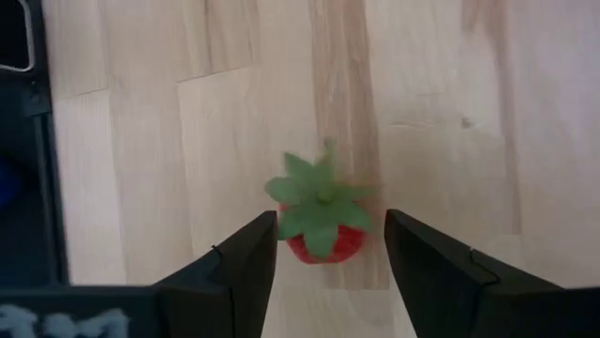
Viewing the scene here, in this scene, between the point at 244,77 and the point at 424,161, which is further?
the point at 244,77

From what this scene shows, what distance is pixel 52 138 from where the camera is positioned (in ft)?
0.592

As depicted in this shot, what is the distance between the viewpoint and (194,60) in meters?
0.147

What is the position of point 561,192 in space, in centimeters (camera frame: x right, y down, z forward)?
(8.9, 0.8, 10.2)

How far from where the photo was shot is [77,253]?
0.582ft

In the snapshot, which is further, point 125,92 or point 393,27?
point 125,92

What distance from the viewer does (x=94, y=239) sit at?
0.566ft

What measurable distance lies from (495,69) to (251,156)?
101 millimetres

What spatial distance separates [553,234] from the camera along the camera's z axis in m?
0.103

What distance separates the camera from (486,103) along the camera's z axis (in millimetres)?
108

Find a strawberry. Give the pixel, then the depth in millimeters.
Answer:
(319,225), 112 millimeters

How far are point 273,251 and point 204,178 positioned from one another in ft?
0.226

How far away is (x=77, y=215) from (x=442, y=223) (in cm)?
19.5

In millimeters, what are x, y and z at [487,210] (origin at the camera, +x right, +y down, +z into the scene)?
(68, 15, 109)

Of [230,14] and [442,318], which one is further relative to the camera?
[230,14]

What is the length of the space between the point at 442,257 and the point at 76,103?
20.1 centimetres

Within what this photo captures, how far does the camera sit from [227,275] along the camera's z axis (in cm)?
6.1

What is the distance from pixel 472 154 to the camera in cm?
11.0
